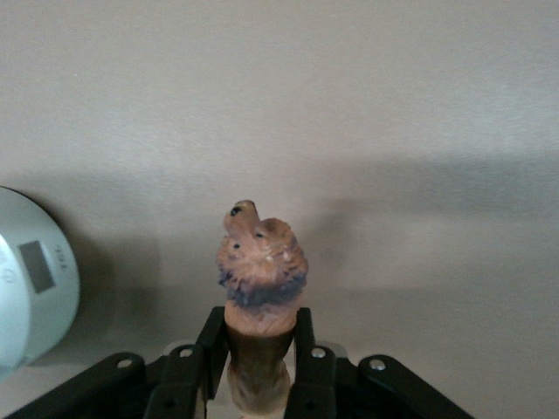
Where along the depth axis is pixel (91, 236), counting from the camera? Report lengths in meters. 0.202 meters
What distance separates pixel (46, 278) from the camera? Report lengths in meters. 0.184 meters
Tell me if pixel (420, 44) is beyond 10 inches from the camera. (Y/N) N
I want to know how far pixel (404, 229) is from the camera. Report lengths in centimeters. 18.2 centimeters
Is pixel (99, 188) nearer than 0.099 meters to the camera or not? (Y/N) N
